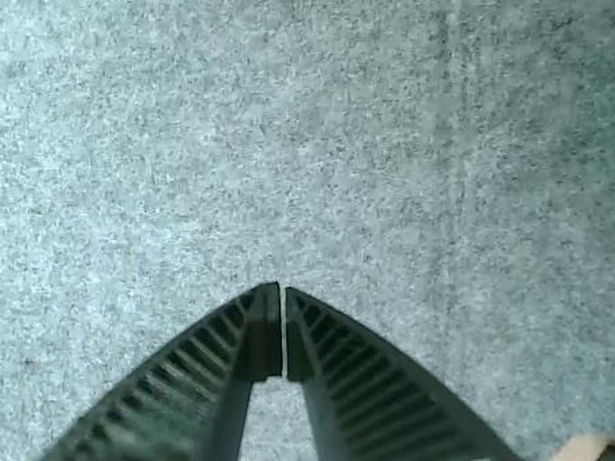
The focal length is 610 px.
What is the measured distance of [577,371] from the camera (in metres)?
0.226

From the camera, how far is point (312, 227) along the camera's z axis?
26.6 centimetres

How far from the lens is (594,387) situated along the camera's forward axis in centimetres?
22.4

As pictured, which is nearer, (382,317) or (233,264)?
(382,317)

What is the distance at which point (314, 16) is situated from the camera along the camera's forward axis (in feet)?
0.850

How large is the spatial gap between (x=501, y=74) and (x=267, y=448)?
190mm

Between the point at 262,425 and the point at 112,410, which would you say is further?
the point at 262,425

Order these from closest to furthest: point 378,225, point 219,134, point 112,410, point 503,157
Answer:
point 112,410 < point 503,157 < point 378,225 < point 219,134

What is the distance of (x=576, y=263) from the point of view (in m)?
0.226

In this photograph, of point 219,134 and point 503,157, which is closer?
point 503,157

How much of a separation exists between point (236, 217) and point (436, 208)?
9.2cm

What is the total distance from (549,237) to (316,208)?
0.095m

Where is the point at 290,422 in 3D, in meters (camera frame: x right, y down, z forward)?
(-0.007, 0.085, 0.277)

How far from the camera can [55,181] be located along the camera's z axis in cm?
32.1

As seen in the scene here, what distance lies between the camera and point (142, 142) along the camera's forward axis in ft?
0.978

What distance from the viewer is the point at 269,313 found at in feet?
0.421

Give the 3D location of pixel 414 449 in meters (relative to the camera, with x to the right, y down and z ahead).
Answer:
(0.015, 0.031, 0.088)

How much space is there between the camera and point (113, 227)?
308 millimetres

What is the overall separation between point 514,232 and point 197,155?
146 millimetres

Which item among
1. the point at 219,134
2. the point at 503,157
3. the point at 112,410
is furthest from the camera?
the point at 219,134

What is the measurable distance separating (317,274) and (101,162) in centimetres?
12.8

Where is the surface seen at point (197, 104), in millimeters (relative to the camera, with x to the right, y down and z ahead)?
(-52, -59, 284)

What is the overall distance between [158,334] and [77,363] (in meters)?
0.054
